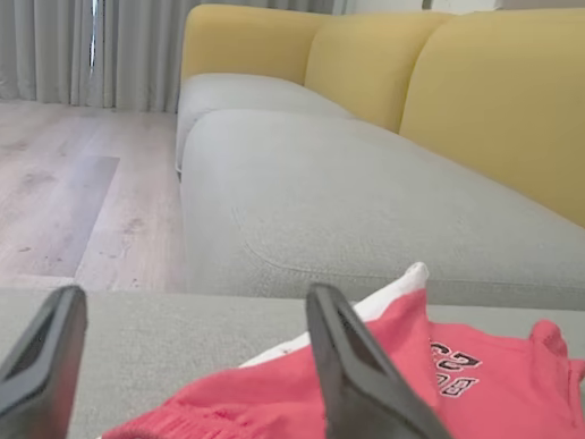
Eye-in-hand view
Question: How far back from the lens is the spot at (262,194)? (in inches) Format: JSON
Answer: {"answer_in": 31}

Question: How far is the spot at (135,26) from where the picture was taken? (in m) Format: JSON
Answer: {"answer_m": 3.38}

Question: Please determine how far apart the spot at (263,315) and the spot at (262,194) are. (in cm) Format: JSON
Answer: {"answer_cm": 40}

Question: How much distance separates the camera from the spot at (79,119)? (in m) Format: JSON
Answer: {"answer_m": 2.97}

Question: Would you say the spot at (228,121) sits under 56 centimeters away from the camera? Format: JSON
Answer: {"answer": false}

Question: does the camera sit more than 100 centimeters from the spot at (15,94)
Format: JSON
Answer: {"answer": true}

